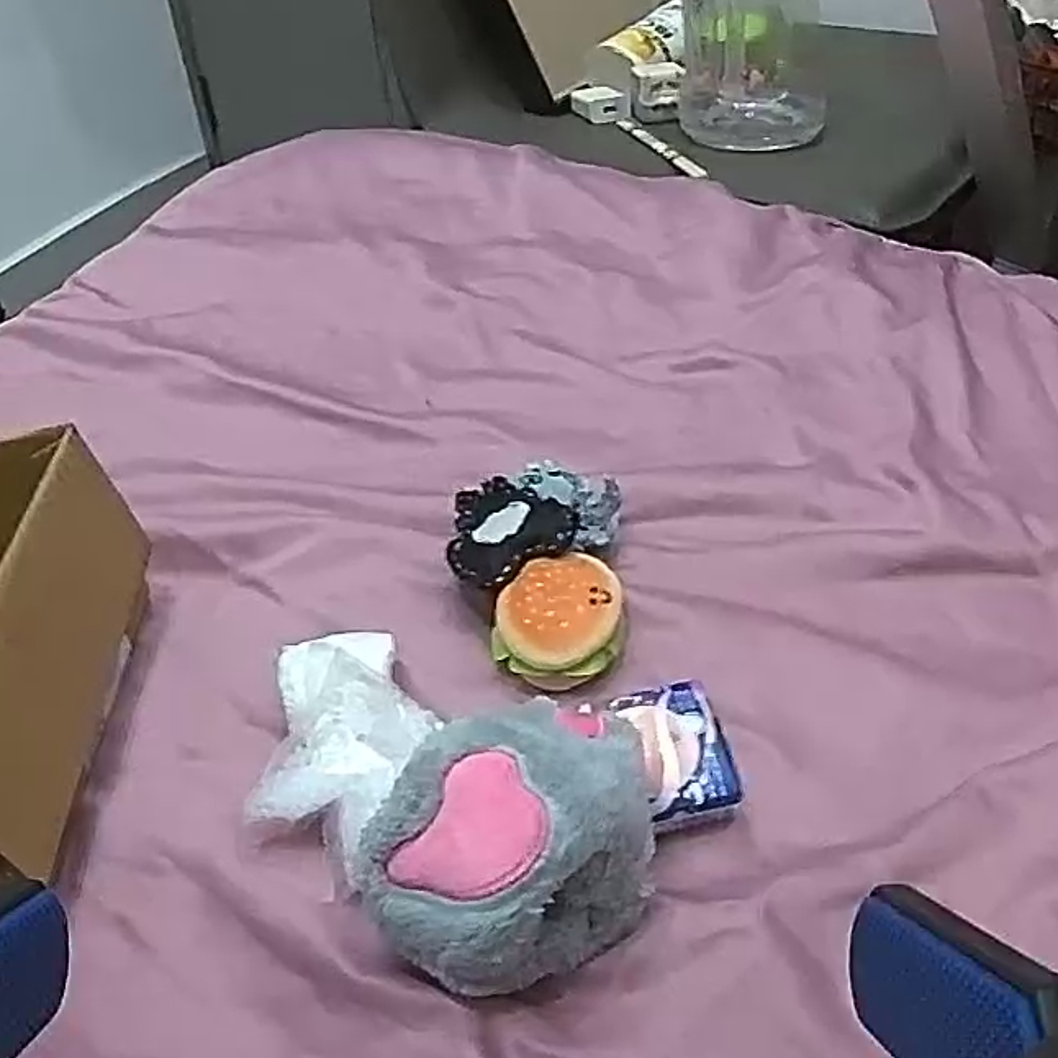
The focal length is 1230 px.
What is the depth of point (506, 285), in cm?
70.9
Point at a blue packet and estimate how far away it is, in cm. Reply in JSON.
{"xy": [687, 762], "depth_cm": 42.0}
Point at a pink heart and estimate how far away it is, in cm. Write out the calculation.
Location: (503, 844)
Opposite edges: (439, 895), (521, 773)
Span in the image = sqrt((521 - 439)**2 + (895 - 773)**2) = 147 px
True span ~ 4.3 cm
Depth = focal length * true span / span in the image = 1230 * 4.3 / 147 = 36.0 cm
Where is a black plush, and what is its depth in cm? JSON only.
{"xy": [515, 519], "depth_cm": 50.0}
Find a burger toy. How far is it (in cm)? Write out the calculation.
Location: (560, 618)
Opposite edges: (492, 623), (626, 623)
Span in the image = 626 - 492 = 134 px
True span ~ 5.1 cm
Depth = focal length * true span / span in the image = 1230 * 5.1 / 134 = 46.8 cm
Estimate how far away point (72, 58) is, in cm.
169.4
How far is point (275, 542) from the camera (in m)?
0.567
